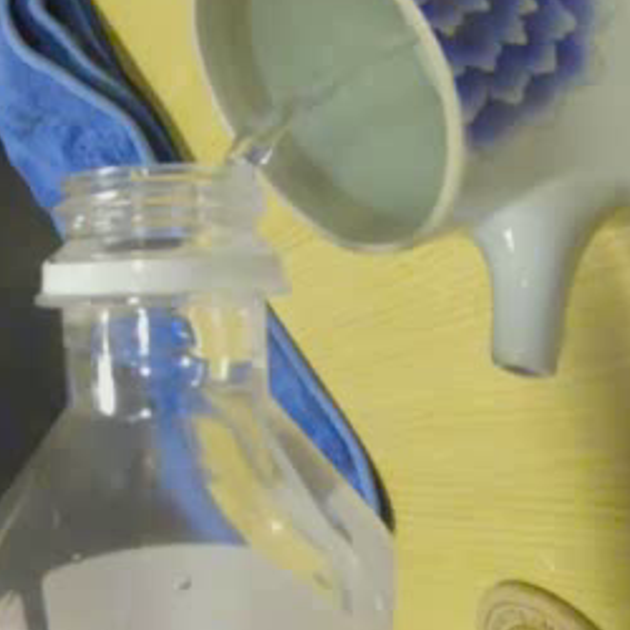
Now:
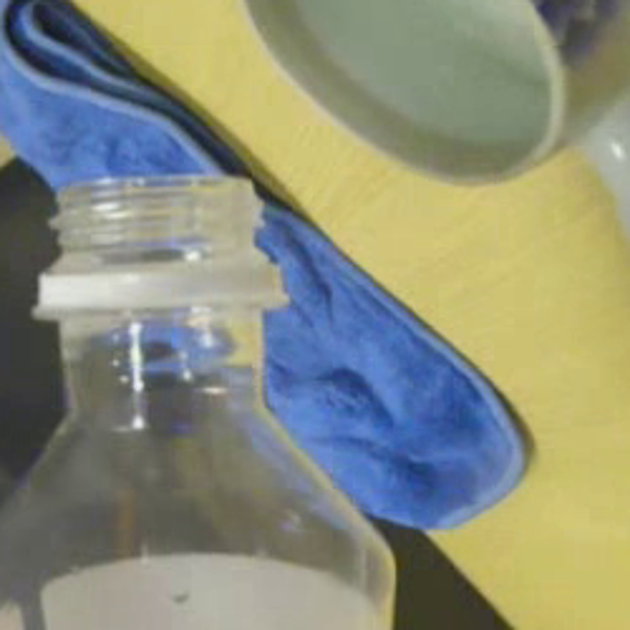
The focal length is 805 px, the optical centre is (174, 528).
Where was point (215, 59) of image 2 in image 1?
[181, 68]
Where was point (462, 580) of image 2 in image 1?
out of view
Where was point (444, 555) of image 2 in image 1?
hidden
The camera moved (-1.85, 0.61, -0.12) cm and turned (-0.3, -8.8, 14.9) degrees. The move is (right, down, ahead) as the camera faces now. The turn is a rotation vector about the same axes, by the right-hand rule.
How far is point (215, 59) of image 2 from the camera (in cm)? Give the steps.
Same point in image 1: (181, 68)
Lens distortion: too large to triangulate
Estimated depth ≈ 26.1 cm
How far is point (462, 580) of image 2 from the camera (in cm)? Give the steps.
Same point in image 1: out of view, so can't triangulate
Estimated depth ≈ 60.2 cm
